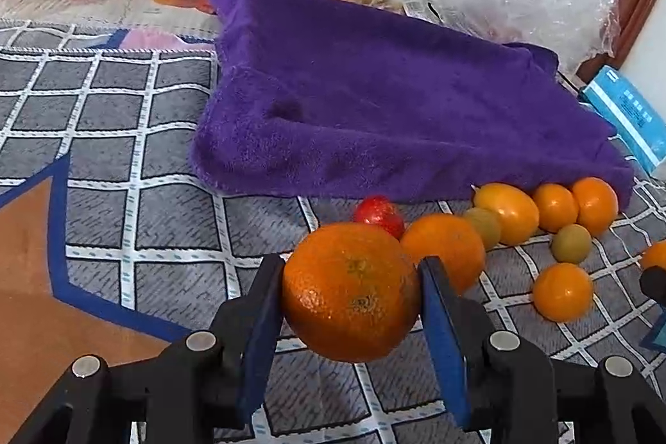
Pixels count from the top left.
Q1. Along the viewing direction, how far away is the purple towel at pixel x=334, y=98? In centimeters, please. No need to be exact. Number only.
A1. 27

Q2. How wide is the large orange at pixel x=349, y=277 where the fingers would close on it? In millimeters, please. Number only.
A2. 37

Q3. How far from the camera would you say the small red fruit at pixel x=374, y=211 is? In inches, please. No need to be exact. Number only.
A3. 7

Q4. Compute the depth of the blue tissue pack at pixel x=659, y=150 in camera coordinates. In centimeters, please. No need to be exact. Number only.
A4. 37

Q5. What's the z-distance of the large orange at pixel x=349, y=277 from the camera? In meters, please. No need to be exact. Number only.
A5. 0.10

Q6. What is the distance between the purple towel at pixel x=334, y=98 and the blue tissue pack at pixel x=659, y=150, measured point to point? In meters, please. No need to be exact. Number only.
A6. 0.40

